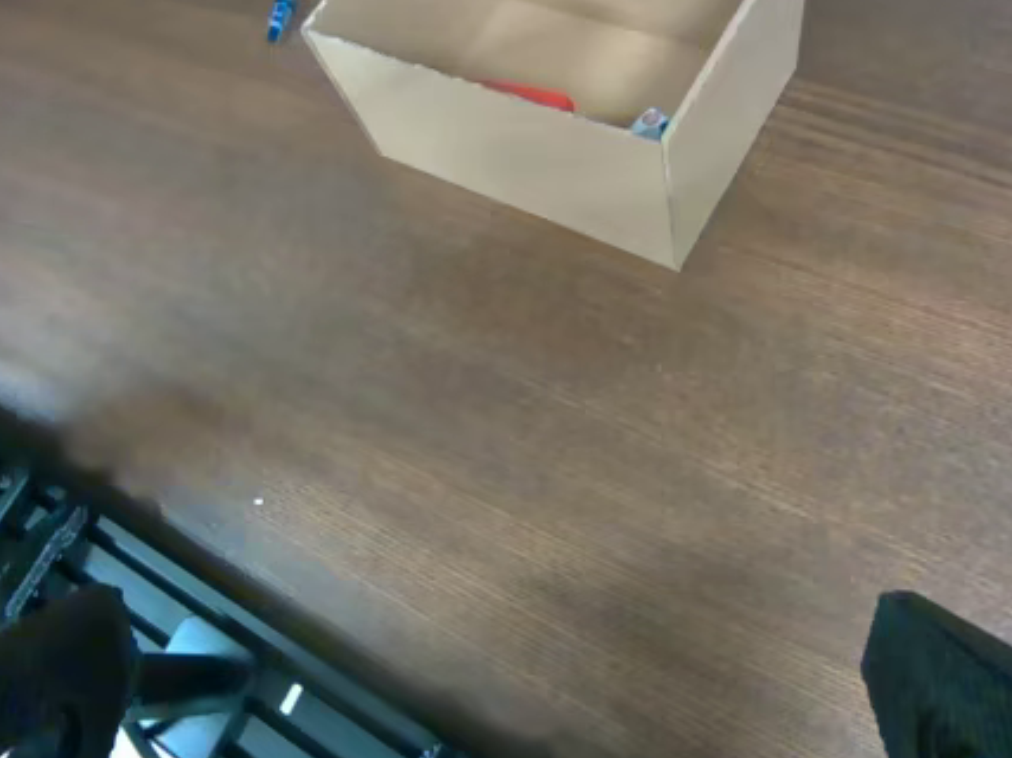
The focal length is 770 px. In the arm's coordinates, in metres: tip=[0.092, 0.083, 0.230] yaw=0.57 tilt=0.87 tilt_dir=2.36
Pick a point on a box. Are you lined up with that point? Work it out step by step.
Box: pixel (633, 13)
Going straight down, the gripper lands at: (653, 660)
Offset right in the image ≈ 0.014 m (measured in the arm's xy plane; from this camera angle, the point appears left of the landing spot)
Offset up in the image ≈ 0.338 m
Image right, in the arm's axes = (cos(yaw), sin(yaw)) = (cos(0.57), sin(0.57)) = (0.842, 0.540)
Image up, in the arm's axes = (-sin(yaw), cos(yaw)) = (-0.540, 0.842)
Move = offset right * image right + offset up * image up = 0.014 * (0.842, 0.540) + 0.338 * (-0.540, 0.842) = (-0.171, 0.292) m
Target = tip + move = (0.092, 0.083) + (-0.171, 0.292) = (-0.079, 0.375) m
Distance to move = sqrt((-0.171)^2 + 0.292^2) = 0.338 m
Lined up (within 0.02 m)? 0.338 >= 0.02, so no
